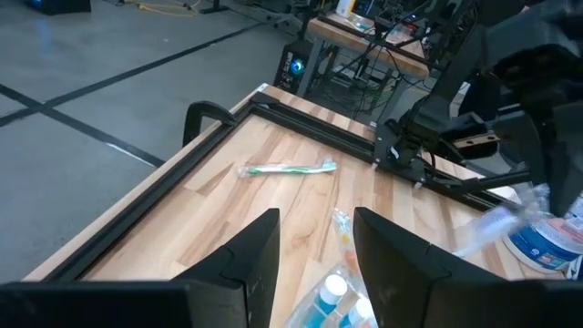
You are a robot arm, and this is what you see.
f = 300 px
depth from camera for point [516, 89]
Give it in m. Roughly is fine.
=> 0.24
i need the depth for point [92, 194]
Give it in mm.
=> 1371
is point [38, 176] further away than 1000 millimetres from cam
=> yes
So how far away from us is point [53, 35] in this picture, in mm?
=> 2397
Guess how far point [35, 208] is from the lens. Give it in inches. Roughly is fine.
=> 49
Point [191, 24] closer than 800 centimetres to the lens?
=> yes
